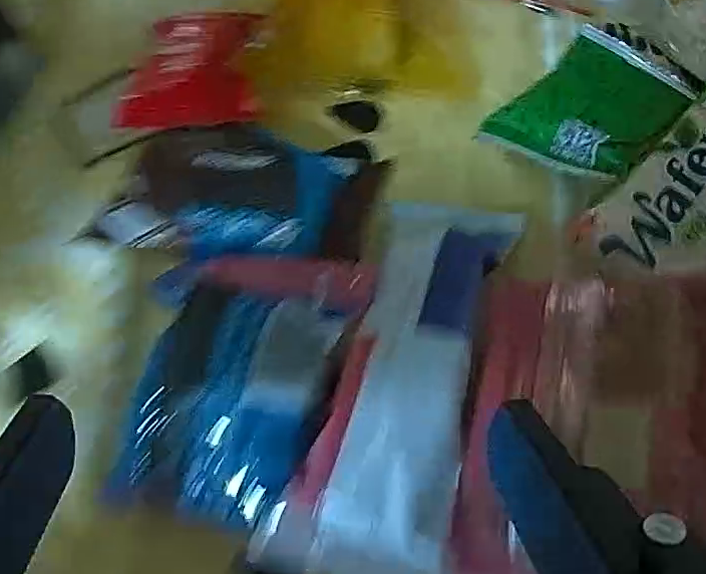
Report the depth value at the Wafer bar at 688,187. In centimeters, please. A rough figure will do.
approx. 17 cm

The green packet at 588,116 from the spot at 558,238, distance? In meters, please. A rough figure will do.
approx. 0.05 m

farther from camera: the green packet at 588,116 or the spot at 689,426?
the green packet at 588,116

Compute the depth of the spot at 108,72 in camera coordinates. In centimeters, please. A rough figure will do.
approx. 23 cm

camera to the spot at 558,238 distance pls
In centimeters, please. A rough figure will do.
approx. 18 cm

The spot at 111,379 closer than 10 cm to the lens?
no

